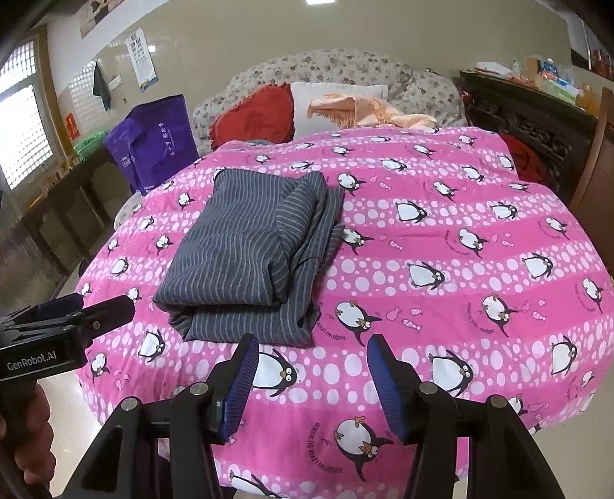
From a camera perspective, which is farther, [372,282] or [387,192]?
[387,192]

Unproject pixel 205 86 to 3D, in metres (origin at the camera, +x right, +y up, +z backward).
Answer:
(-0.562, 0.935, -1.098)

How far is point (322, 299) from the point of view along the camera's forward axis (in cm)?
30.2

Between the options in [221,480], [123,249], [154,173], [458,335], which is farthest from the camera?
[154,173]

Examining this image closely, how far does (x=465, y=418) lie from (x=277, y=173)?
0.51 m

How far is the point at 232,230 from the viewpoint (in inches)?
13.72

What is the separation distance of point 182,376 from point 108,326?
16.7 cm

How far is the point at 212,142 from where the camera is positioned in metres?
1.05

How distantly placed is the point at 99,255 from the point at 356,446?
67.1cm

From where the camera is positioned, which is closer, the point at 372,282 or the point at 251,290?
the point at 251,290

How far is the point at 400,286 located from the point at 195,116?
51.96 inches

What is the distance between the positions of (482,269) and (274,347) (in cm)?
30.3

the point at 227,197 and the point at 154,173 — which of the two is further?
the point at 154,173

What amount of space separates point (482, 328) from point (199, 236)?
40.7cm

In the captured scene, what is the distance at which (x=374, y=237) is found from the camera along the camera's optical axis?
0.37 meters

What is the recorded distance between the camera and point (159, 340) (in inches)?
11.39

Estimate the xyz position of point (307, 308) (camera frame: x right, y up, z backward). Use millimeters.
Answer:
(1, -65, -270)

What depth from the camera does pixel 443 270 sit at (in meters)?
0.31

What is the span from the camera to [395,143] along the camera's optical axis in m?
0.53

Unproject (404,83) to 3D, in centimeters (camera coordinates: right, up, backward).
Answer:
(43.1, 76.6, -88.4)

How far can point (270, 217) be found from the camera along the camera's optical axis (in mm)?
371

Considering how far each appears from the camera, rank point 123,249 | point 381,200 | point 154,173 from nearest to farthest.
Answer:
point 381,200 < point 123,249 < point 154,173

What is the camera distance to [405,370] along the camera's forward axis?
0.08 meters
